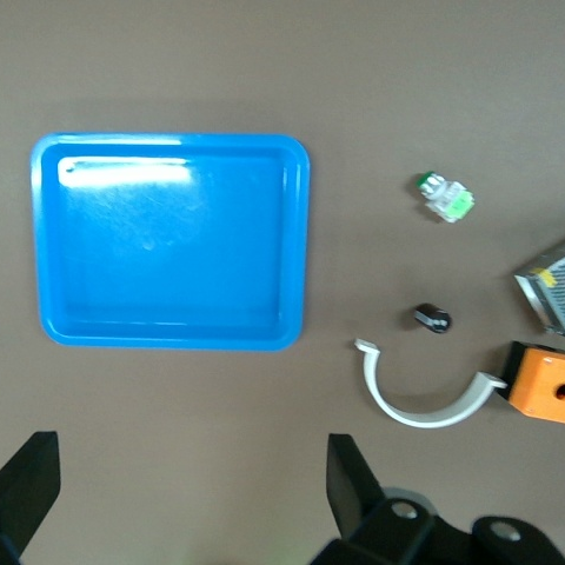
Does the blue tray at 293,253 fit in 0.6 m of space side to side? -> Yep.
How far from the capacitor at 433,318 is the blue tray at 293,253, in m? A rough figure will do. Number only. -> 0.19
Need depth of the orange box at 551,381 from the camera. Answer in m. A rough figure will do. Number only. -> 0.54
